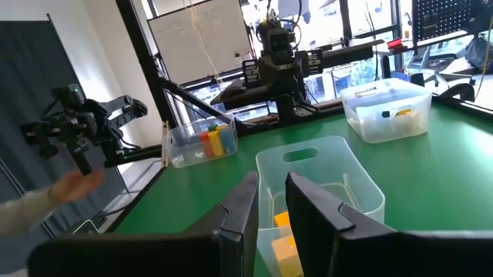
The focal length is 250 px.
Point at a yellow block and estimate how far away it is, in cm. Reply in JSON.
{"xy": [214, 139], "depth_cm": 64.7}
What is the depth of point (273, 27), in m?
0.590
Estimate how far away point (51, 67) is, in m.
2.177
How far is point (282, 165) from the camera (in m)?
0.414
